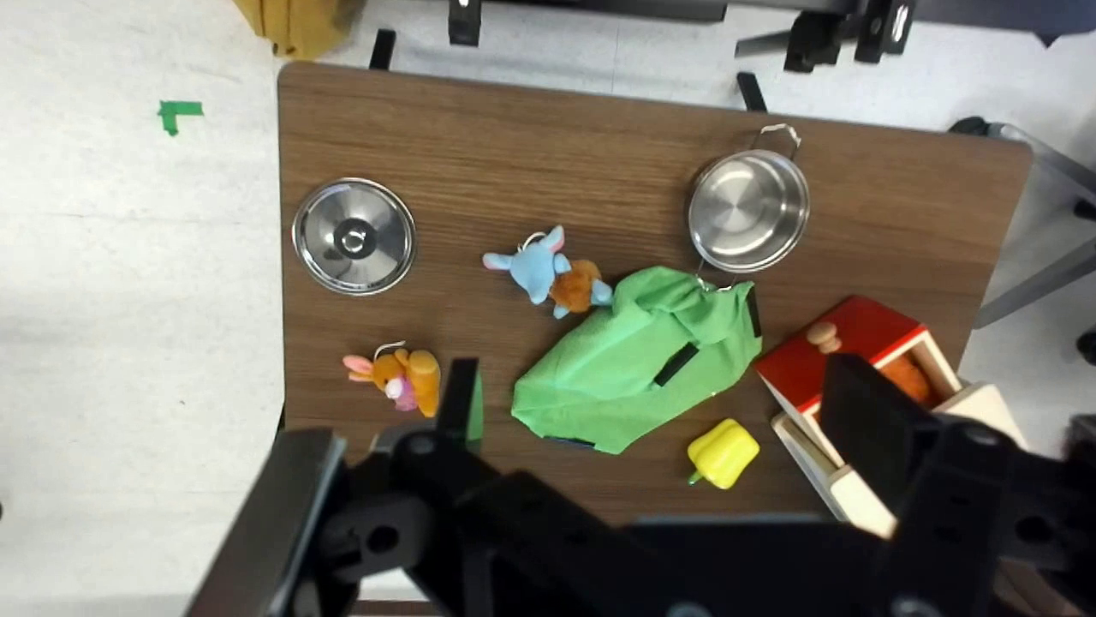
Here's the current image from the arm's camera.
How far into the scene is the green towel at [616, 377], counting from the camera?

571 millimeters

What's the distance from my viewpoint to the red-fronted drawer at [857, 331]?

551 millimeters

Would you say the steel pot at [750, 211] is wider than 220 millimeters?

No

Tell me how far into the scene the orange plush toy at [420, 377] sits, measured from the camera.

530 millimeters

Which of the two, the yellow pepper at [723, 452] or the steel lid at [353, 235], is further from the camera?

The yellow pepper

